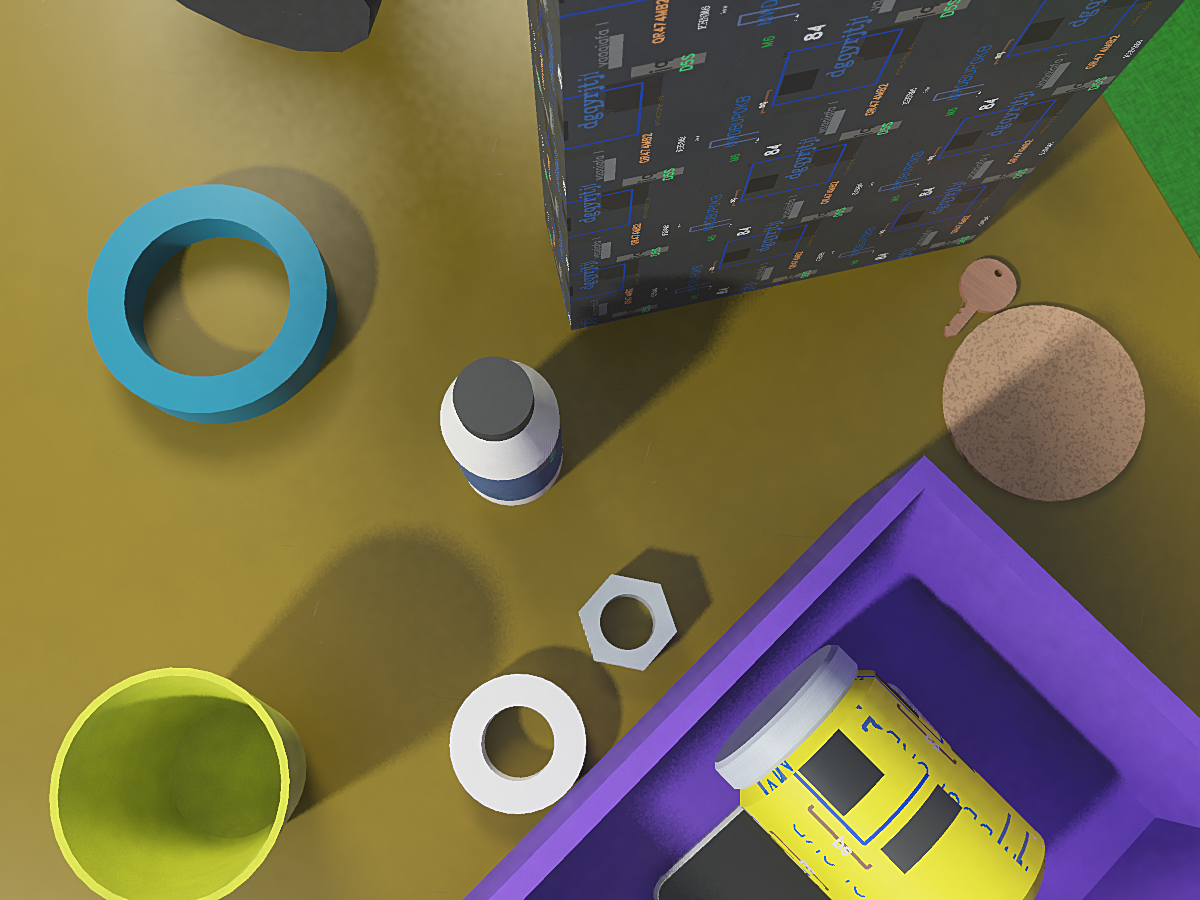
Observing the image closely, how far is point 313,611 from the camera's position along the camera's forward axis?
56.0 centimetres

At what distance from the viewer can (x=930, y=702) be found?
553mm

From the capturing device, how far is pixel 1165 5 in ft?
1.259

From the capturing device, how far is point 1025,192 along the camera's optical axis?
0.603 meters

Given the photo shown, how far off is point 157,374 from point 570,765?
0.839 feet

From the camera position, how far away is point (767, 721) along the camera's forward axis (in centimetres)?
48.3

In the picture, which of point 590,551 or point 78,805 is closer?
point 78,805

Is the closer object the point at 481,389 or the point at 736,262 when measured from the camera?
the point at 481,389

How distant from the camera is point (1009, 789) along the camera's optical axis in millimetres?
547

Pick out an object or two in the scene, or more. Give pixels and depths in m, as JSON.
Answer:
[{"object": "nut", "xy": [642, 594], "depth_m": 0.543}, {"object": "cup", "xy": [174, 787], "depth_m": 0.541}]

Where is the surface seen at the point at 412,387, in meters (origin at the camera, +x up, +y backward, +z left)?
(0.030, -0.580, 0.089)

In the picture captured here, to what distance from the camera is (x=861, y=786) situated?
469 millimetres

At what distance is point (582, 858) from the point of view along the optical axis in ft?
1.768

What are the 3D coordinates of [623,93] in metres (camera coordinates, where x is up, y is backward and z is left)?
(0.104, -0.358, -0.007)

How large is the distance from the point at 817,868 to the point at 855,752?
52 millimetres

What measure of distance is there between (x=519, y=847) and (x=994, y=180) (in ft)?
1.126

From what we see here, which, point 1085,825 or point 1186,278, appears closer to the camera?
point 1085,825

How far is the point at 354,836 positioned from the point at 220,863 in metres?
0.063
